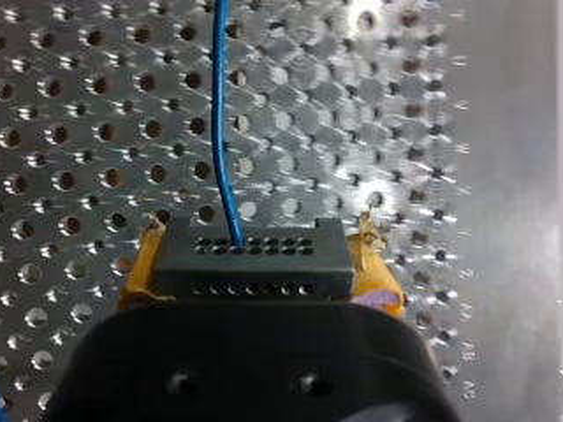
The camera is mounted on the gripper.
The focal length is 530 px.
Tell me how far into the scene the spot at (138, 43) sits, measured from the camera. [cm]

22.6

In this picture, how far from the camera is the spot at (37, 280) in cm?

23.0

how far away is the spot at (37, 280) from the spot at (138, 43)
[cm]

11.4

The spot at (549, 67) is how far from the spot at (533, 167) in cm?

4.8

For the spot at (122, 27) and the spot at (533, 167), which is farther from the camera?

spot at (533, 167)

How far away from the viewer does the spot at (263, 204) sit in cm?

24.3

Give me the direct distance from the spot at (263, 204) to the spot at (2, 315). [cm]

12.7

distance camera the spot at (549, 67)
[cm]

25.9

